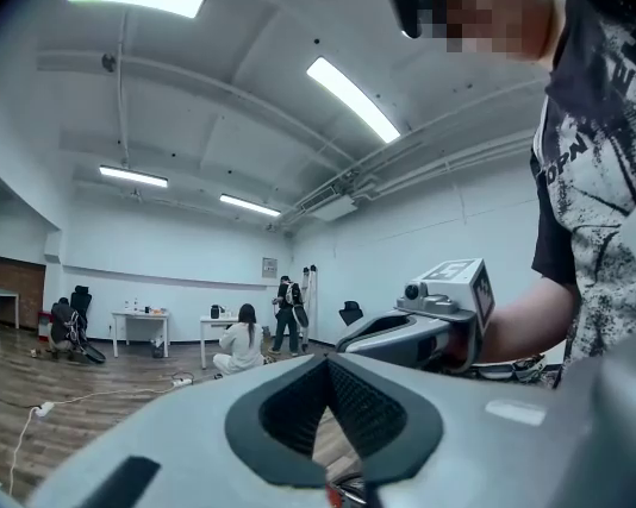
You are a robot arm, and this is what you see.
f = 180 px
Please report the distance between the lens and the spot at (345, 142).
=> About 270 centimeters.
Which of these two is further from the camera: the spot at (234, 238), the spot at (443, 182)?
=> The spot at (234, 238).
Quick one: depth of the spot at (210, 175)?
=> About 307 centimeters.
